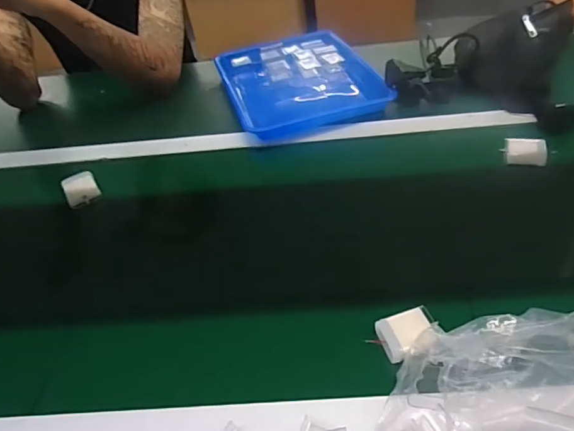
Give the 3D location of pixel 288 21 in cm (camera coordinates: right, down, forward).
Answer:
(1.2, -104.5, 253.9)

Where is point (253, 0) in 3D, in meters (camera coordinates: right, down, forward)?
(-0.175, -1.167, 2.567)

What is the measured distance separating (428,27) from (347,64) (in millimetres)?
1935

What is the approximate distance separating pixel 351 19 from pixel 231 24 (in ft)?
2.201

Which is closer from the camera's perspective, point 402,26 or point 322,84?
point 322,84

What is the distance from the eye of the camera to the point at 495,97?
27.98 inches

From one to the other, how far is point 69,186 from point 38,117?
35.8 centimetres

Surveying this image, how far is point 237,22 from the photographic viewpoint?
8.676ft

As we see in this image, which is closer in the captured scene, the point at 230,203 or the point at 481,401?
the point at 481,401

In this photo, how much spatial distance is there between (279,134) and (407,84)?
21.2 cm

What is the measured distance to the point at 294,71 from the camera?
0.867 metres

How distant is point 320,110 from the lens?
0.758 meters

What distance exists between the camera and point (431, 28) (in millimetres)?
2508

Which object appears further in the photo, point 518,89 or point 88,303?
point 88,303

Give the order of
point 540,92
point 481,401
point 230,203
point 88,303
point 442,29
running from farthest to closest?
point 442,29 → point 230,203 → point 88,303 → point 540,92 → point 481,401

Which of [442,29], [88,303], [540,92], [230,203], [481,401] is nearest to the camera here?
[481,401]

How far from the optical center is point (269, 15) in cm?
256.3

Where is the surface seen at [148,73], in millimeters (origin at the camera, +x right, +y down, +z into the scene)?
(-227, -235, 799)

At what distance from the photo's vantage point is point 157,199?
85.0 centimetres

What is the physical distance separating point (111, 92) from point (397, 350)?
74.0cm

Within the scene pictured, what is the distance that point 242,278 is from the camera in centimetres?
93.0

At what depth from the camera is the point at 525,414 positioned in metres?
0.332

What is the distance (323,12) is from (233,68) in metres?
1.914
